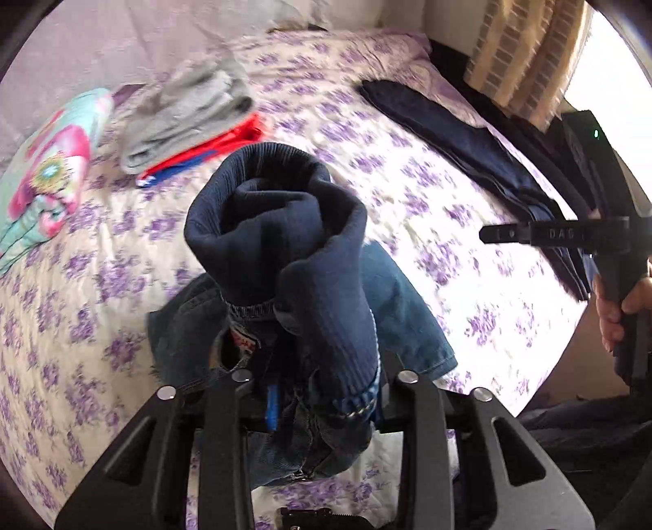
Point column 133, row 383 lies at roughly 0.176m from the camera.
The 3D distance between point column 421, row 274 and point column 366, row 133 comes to 0.283m.
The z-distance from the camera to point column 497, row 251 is 0.296m.
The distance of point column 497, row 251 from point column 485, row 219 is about 0.060m.
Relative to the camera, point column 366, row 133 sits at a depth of 0.399m.
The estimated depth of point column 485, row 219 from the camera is 0.324m.
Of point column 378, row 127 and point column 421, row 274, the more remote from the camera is point column 378, row 127.
